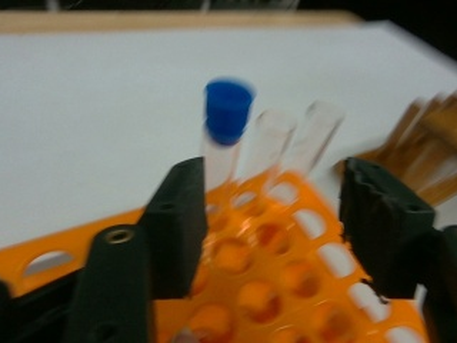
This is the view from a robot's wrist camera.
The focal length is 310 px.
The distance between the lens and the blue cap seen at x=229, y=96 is 10 centimeters.
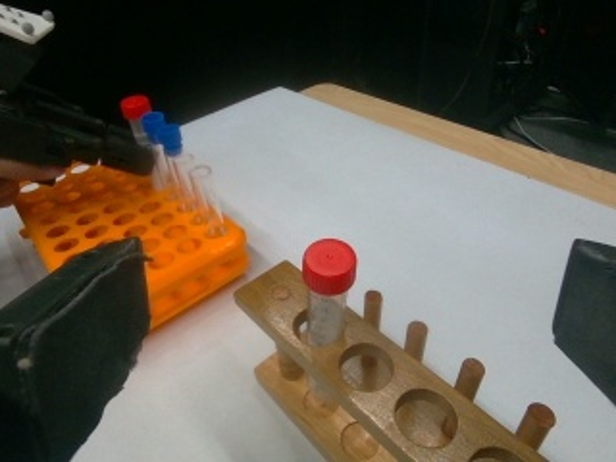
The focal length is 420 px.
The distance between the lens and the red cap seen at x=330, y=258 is 16 centimeters.
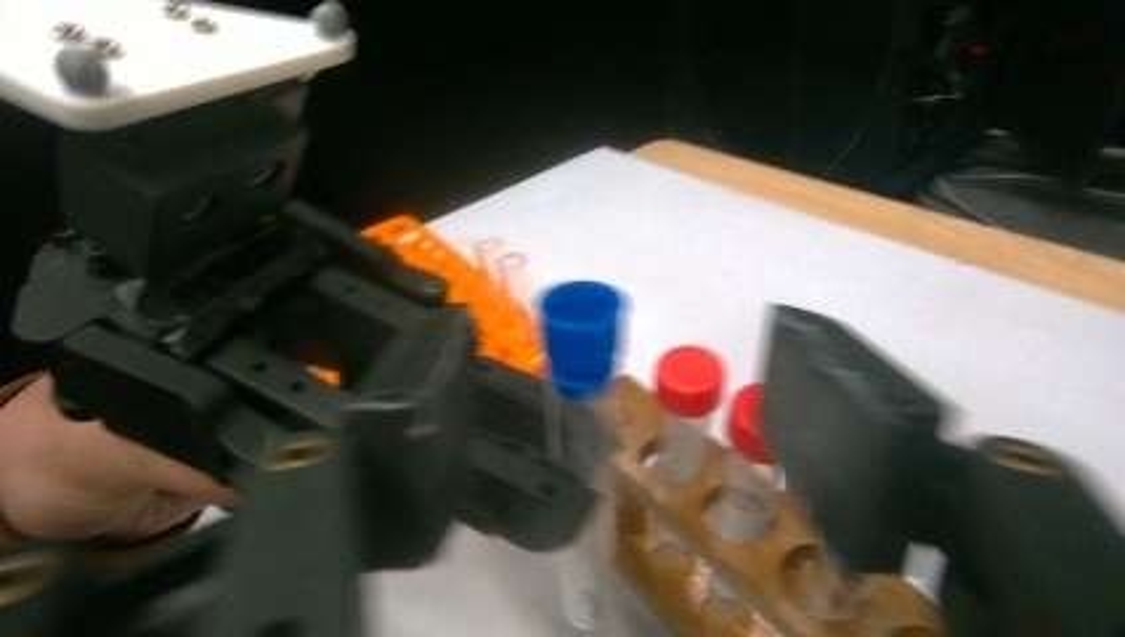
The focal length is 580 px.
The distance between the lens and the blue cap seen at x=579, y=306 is 11 centimeters.
